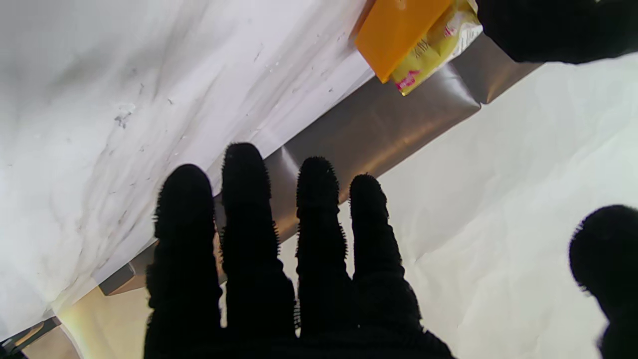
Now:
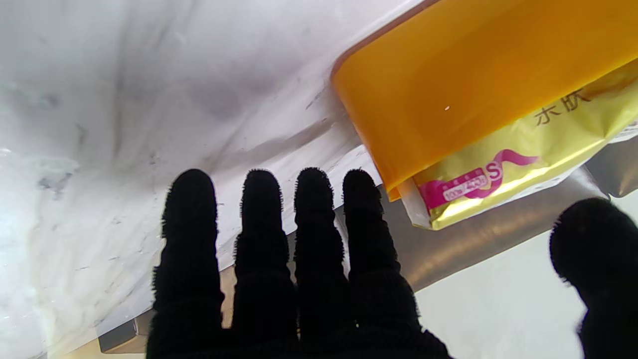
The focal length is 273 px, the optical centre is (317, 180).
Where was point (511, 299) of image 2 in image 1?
[418, 187]
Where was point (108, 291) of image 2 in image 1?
[120, 221]
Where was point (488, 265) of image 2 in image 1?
[402, 166]
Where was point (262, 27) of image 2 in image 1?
[229, 22]
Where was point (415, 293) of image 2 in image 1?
hidden
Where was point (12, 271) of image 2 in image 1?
[78, 191]
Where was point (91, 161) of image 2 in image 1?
[141, 104]
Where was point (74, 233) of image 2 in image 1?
[119, 158]
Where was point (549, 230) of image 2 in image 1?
[441, 135]
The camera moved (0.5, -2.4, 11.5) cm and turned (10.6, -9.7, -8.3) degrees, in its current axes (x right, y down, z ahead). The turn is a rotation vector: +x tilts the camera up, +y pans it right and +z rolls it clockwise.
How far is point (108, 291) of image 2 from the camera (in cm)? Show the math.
Match in image 1: (120, 221)
Lens distortion: small
With the camera's turn undone = (120, 221) rotated by (-10.6, 9.7, 8.3) degrees = (171, 243)
Disparity in x = 171 - 108 = 63 px
Pixels from centre = 171 - 317 = -146 px
Depth = (focal length · move right - pixels from centre · move ahead) / disparity = (273 · 0.5 - (-146) · 11.5) / 63 = (136.5 - (-1679)) / 63 = 1815.5 / 63 = 28.8 cm
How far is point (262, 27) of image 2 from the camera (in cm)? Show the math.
Match in image 1: (229, 22)
Lens distortion: small
With the camera's turn undone = (229, 22) rotated by (-10.6, 9.7, 8.3) degrees = (300, 81)
Disparity in y = 81 - 27 = 54 px
Pixels from centre = 81 - 180 = -99 px
Depth = (focal length · move down - pixels from centre · move ahead) / disparity = (273 · (-2.4) - (-99) · 11.5) / 54 = (-655.2 - (-1138.5)) / 54 = 483.3 / 54 = 9.0 cm
